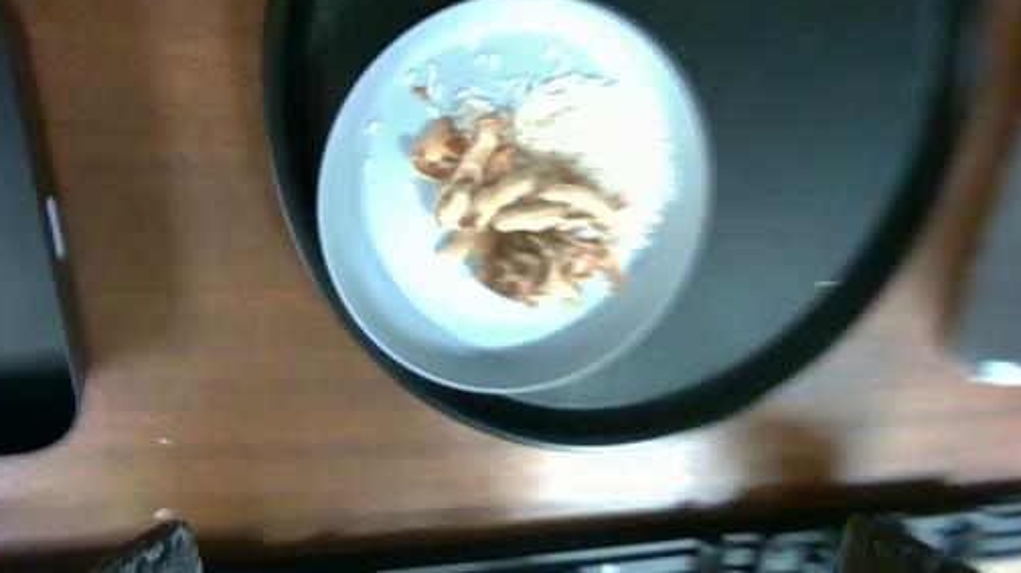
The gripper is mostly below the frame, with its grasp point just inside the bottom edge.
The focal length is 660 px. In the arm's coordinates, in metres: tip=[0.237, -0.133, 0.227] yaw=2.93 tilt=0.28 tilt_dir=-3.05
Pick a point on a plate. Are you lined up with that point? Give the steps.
Plate: at (381, 199)
Spot straight below the gripper: (389, 217)
Offset right in the image ≈ -0.003 m
Offset up in the image ≈ 0.009 m
Image right, in the arm's axes = (cos(yaw), sin(yaw)) = (cos(2.93), sin(2.93)) = (-0.978, 0.210)
Image up, in the arm's axes = (-sin(yaw), cos(yaw)) = (-0.210, -0.978)
Move = offset right * image right + offset up * image up = -0.003 * (-0.978, 0.210) + 0.009 * (-0.210, -0.978) = (0.001, -0.009) m
New position = tip + move = (0.237, -0.133) + (0.001, -0.009) = (0.238, -0.142) m
Distance to move = sqrt(0.001^2 + (-0.009)^2) = 0.009 m
Lined up (within 0.02 m)? 0.009 < 0.02, so yes
